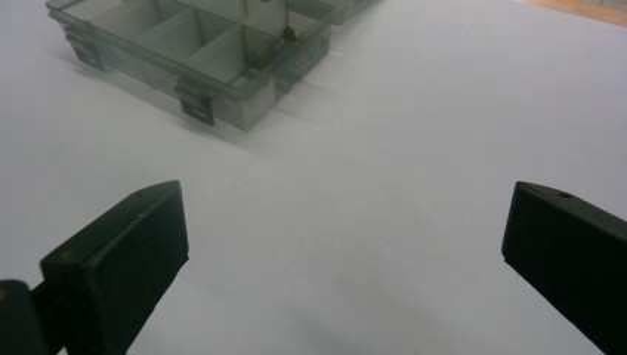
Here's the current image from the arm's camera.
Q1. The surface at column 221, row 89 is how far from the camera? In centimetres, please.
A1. 20.6

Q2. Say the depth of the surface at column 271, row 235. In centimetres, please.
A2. 18.9

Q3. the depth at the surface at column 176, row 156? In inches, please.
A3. 8.7

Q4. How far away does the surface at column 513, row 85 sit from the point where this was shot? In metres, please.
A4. 0.278

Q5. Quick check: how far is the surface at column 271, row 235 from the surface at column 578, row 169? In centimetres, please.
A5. 22.0

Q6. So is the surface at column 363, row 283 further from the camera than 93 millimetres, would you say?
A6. yes

